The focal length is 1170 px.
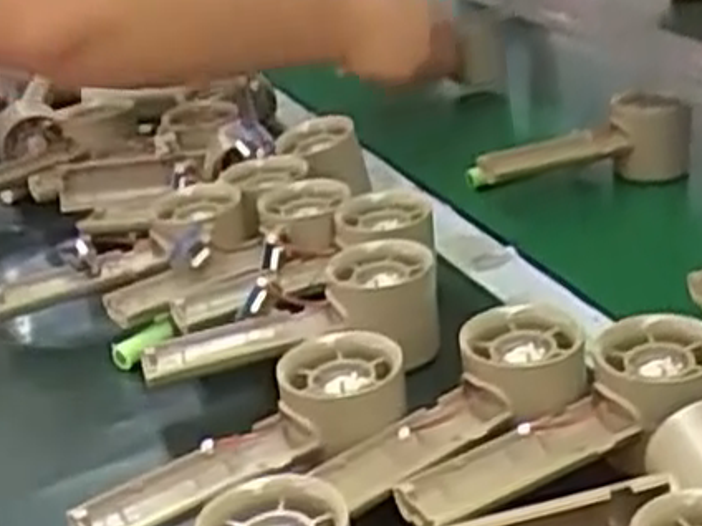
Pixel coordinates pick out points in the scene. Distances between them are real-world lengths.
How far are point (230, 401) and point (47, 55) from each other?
0.296 meters

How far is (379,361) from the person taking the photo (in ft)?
1.747

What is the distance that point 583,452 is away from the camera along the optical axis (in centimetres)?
49.4

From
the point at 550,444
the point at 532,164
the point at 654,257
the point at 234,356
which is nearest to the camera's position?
the point at 550,444

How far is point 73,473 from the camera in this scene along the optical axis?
57.9 cm

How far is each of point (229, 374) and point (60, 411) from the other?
112 millimetres

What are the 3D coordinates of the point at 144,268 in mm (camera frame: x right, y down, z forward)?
(-123, 4, 709)

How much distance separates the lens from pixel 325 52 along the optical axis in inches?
36.52

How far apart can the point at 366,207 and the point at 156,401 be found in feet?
0.582

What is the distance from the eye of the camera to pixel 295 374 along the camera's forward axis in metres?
0.539

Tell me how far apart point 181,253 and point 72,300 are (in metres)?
0.071

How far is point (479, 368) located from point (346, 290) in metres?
0.111

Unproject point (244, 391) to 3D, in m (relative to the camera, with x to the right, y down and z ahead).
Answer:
(-0.055, 0.066, 0.605)

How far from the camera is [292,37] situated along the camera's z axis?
902 mm

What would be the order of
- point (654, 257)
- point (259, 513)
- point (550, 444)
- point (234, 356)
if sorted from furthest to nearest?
point (654, 257) → point (234, 356) → point (550, 444) → point (259, 513)

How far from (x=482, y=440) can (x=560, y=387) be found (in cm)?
4.4

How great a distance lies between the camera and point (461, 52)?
1.032m

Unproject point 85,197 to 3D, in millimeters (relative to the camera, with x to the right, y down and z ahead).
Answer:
(-191, -47, 856)

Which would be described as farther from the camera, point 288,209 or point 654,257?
point 654,257

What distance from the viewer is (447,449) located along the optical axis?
50.8 centimetres

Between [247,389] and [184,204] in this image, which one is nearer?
[247,389]

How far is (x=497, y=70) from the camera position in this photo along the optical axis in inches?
41.34

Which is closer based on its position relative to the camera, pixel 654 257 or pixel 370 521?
pixel 370 521
